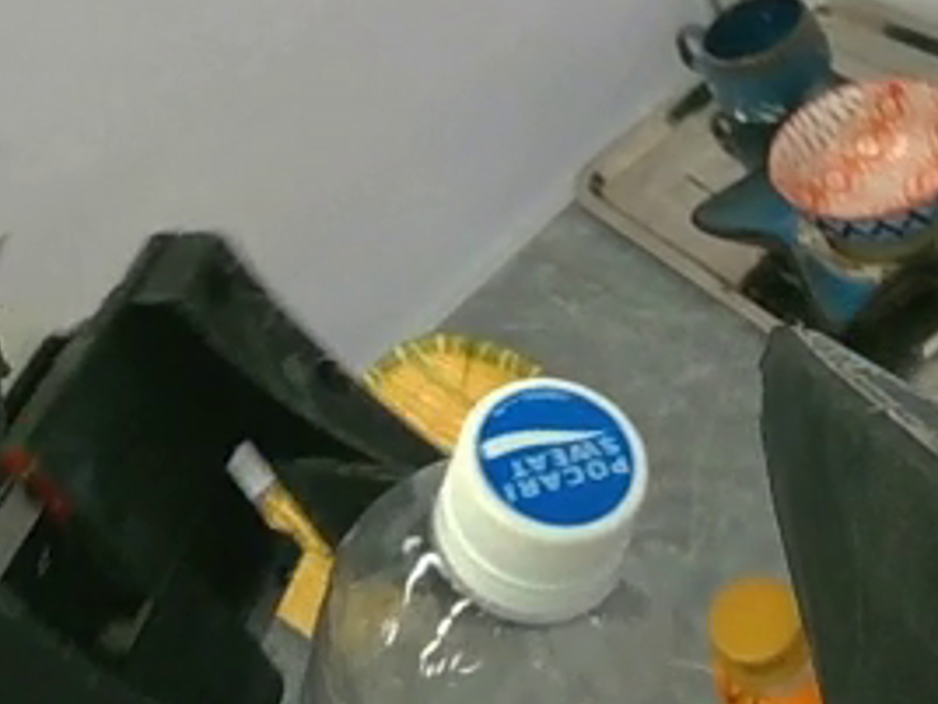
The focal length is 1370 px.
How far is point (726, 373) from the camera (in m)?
0.803
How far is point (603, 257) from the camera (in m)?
0.921
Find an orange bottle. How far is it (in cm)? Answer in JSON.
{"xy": [768, 688], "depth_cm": 54.1}
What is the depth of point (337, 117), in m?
0.937
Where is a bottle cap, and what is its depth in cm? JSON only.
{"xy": [540, 488], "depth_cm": 20.6}
